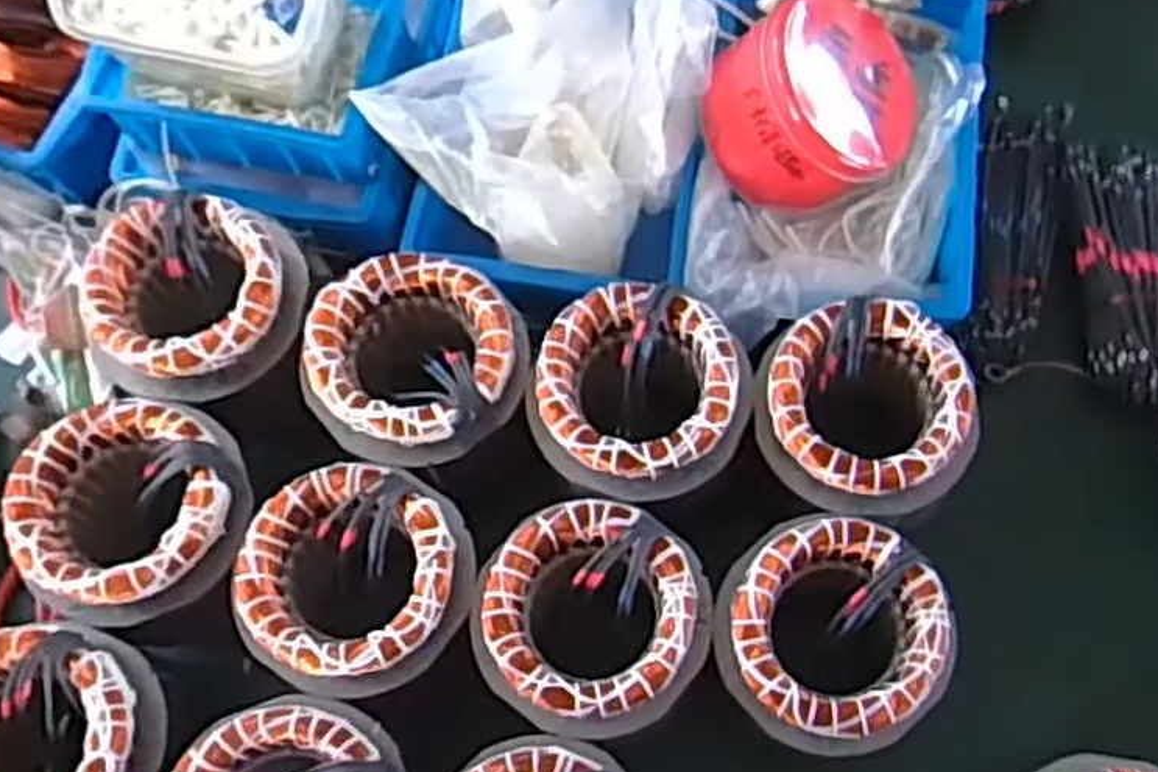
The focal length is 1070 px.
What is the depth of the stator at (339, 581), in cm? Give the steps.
Edges: (230, 580), (474, 580)
Real size: about 15.3 cm
Apparent size = 474 - 230 = 244 px
Depth = focal length * real size / apparent size = 1070 * 15.3 / 244 = 67.1 cm
